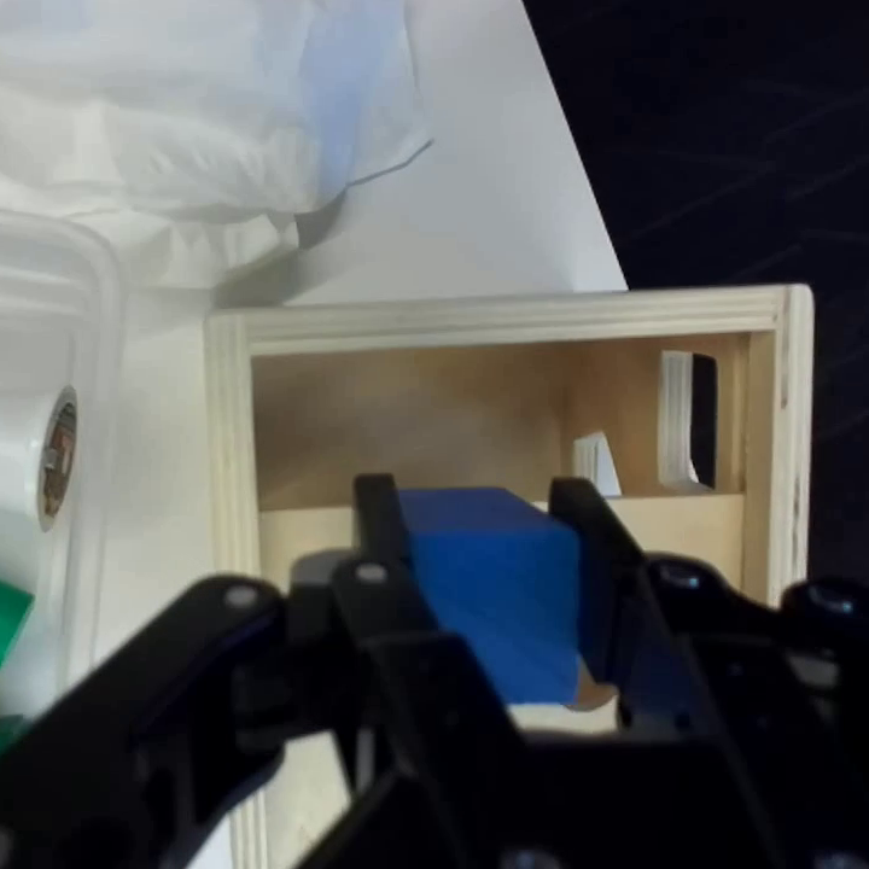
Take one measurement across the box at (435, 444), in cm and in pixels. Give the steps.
Actual span ≈ 13.9 cm
Opposite edges: (213, 444), (808, 444)
Apparent span = 808 - 213 = 595 px
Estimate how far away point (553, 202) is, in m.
0.340
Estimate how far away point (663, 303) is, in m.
0.205
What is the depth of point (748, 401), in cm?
21.6
